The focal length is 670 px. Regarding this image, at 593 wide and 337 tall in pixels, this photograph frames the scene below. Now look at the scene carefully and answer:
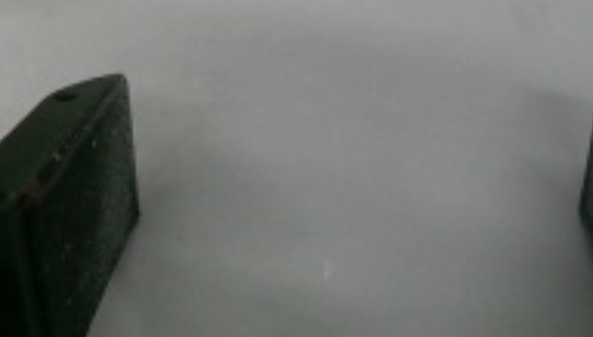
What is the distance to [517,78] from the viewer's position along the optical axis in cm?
11.4

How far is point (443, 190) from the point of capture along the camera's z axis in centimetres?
10.6

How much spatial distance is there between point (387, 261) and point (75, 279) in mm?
47

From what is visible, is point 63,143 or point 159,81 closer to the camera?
point 63,143

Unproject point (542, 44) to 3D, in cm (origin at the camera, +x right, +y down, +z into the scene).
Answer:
(4.3, -2.2, 11.6)

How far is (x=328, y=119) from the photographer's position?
11.1 centimetres

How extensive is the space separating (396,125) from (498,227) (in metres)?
0.023

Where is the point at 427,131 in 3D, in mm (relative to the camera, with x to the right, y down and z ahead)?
(22, -6, 110)

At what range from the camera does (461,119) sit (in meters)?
0.111

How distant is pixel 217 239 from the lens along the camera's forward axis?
0.103 metres

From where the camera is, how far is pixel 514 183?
0.350ft

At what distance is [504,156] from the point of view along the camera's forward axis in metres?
0.108

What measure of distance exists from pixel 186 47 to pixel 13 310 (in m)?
0.063

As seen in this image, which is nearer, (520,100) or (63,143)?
(63,143)

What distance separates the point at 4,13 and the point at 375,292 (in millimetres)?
81

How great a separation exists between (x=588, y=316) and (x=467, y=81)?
0.134ft

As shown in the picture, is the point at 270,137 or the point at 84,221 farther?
the point at 270,137

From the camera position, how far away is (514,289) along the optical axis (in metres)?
0.100

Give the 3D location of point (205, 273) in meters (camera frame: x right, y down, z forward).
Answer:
(-0.013, 0.015, 0.101)

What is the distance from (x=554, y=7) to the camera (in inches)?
4.70

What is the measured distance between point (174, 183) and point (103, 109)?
2.8 centimetres
